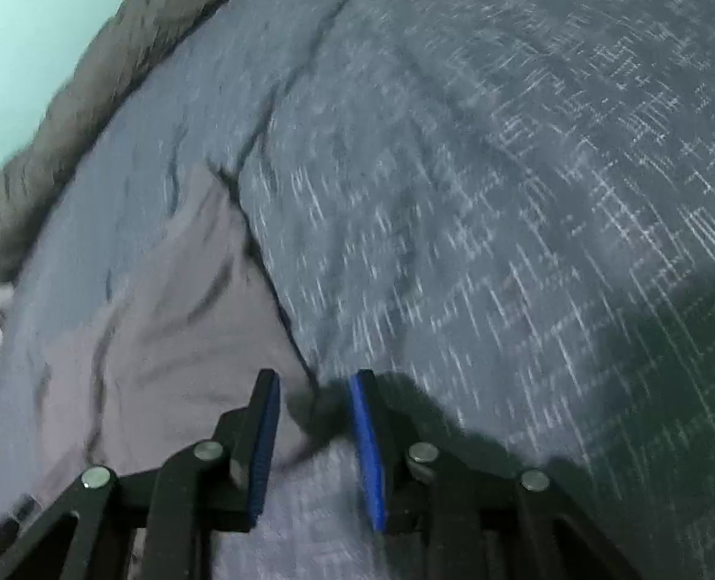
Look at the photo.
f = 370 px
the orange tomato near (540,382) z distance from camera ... Not visible
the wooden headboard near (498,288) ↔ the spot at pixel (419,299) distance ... Can't see any wooden headboard
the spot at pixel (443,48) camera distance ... 18.0cm
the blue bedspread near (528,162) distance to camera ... 12.8cm
